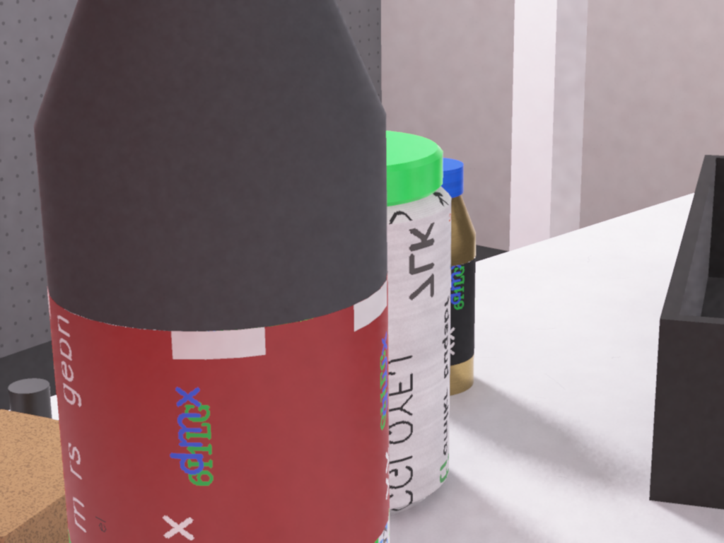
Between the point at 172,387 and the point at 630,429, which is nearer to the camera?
the point at 172,387

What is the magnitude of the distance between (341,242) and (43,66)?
10.304ft

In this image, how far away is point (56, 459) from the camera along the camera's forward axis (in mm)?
507

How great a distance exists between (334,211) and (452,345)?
35.0cm

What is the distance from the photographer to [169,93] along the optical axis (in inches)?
9.91

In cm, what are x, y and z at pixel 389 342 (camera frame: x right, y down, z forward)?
(1.0, 2.6, 47.6)

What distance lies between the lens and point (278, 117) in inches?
10.03

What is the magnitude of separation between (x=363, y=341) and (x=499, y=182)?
3897 mm

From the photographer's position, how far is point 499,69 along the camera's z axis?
4042 millimetres

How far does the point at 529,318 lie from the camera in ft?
2.360

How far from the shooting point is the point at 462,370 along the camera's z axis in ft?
2.021

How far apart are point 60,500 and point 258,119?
10.42 inches

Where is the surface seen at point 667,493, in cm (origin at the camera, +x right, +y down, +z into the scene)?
(11.8, 8.6, 50.9)

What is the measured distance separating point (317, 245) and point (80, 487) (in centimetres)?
7.8

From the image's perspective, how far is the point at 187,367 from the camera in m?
0.263

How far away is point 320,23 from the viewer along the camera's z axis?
266 mm

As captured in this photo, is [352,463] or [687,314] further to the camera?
[687,314]

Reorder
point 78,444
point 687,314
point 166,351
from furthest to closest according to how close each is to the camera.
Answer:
point 687,314 > point 78,444 > point 166,351

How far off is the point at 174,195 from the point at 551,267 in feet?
1.893

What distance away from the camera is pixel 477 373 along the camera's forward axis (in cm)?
64.2

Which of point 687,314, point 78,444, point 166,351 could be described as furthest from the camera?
point 687,314

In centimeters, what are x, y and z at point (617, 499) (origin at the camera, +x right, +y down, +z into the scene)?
(10.0, 8.9, 51.4)
